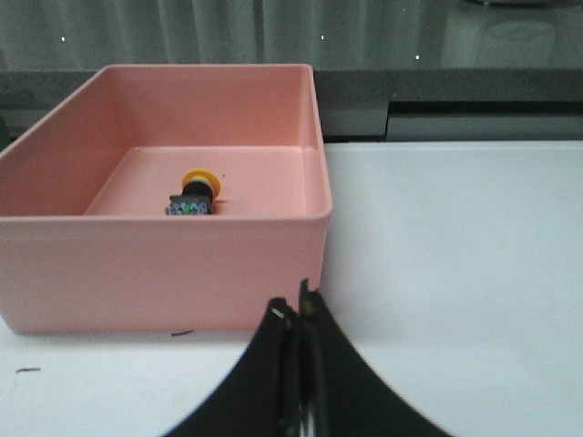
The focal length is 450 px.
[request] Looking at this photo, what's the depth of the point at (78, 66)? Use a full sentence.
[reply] Looking through the camera, the point at (78, 66) is about 54.6 cm away.
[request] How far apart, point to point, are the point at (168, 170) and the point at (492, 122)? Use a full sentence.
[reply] Between the point at (168, 170) and the point at (492, 122), the distance is 40.9 cm.
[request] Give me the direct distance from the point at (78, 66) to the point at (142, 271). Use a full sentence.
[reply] The point at (78, 66) and the point at (142, 271) sit about 37.1 cm from each other.
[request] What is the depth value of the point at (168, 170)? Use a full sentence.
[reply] The camera is separated from the point at (168, 170) by 51.7 cm.
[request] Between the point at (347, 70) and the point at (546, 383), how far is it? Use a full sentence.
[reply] The 3D distance between the point at (546, 383) and the point at (347, 70) comes to 38.5 cm.
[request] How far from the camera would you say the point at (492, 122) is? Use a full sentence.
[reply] The camera is separated from the point at (492, 122) by 57.8 cm.
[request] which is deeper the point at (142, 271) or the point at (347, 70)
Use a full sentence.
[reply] When the point at (142, 271) and the point at (347, 70) are compared by camera distance, the farther is the point at (347, 70).
